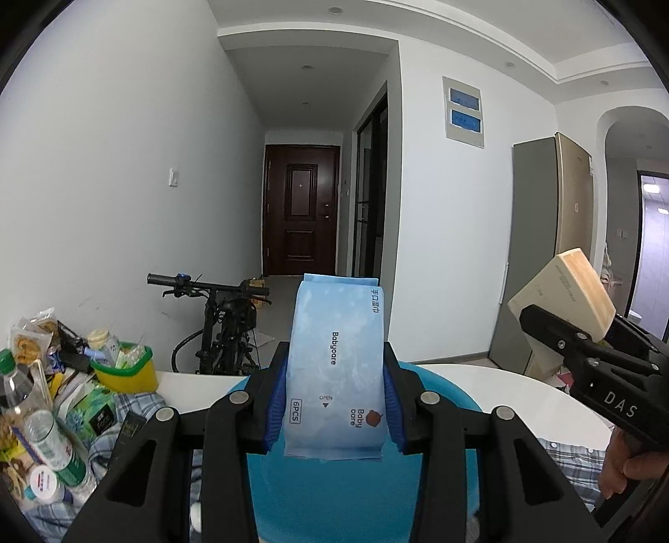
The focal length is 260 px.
Q1. The yellow tub is how far from the camera? No need to be exact. Reply in plain English.
A1. Close to 316 mm.

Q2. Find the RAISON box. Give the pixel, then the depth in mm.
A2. There isn't a RAISON box in this view.

Q3. Give me the range from the camera to the white round table located at (x=493, y=389). No need to be exact. Reply in plain English.
A3. About 455 mm from the camera.

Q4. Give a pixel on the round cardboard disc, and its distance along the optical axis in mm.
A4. I can't see the round cardboard disc here.

Q5. Give a pixel on the light-blue Babycare wipes pack, and its distance along the optical axis in mm.
A5. (x=337, y=368), 102 mm

